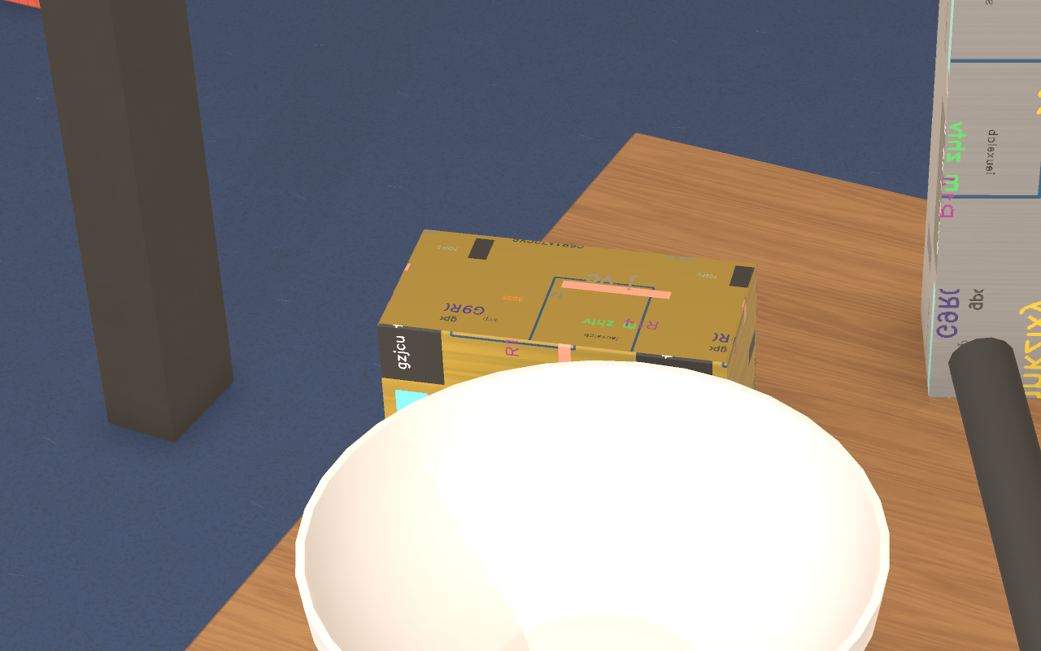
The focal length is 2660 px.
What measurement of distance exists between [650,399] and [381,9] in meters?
2.086

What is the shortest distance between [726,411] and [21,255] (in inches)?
69.80

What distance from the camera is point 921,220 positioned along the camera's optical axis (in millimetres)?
1151

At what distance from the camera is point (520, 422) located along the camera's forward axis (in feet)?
3.149

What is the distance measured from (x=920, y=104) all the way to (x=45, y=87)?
93.8 cm

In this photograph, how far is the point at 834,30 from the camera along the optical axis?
2919 millimetres

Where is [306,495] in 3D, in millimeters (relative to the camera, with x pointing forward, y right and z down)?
(2304, -185, 147)

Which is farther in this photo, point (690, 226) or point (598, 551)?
point (690, 226)

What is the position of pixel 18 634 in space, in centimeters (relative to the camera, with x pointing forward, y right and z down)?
(217.4, -41.0, 25.2)

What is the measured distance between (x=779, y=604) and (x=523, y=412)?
0.378 feet

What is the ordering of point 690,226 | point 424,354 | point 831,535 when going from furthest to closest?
point 690,226, point 424,354, point 831,535

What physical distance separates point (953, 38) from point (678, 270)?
0.135m

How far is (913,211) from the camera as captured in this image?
115.6 cm

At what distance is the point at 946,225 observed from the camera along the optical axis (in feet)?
3.282

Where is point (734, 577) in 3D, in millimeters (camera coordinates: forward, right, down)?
(943, 76, 89)

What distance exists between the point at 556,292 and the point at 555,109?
1.828 metres

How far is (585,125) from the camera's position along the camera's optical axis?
9.116ft

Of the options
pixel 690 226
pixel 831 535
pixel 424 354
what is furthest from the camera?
pixel 690 226

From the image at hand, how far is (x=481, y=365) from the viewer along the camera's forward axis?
0.980 meters

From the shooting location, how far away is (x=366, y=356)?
97.07 inches

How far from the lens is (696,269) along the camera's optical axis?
1.001 meters
